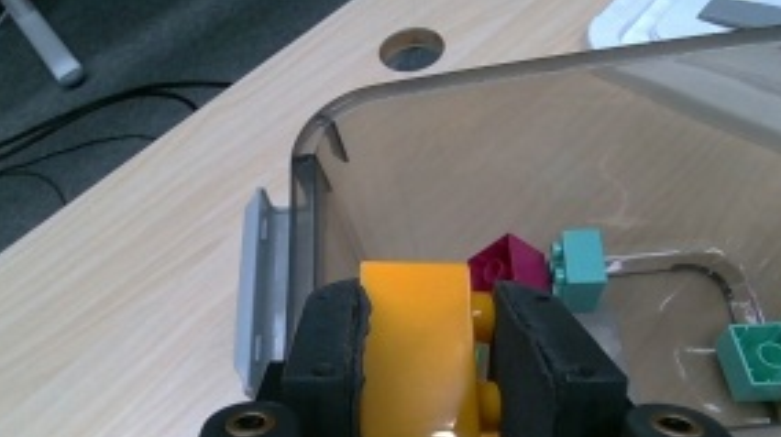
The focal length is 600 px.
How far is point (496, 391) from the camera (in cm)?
10.1
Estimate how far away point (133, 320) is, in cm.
36.8
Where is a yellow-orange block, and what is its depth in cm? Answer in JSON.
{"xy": [419, 350], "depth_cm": 10.4}
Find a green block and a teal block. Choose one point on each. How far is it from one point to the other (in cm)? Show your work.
Green block: at (768, 358), depth ≈ 28.1 cm
Teal block: at (581, 267), depth ≈ 29.8 cm
Difference in the image plane ≈ 9.4 cm
Depth difference = 29.8 - 28.1 = 1.7 cm
Distance = sqrt(difference in the image plane^2 + depth difference^2) = sqrt(9.4^2 + 1.7^2) = 9.6 cm
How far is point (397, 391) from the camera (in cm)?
9.8
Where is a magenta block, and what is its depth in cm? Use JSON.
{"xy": [510, 265], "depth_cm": 31.4}
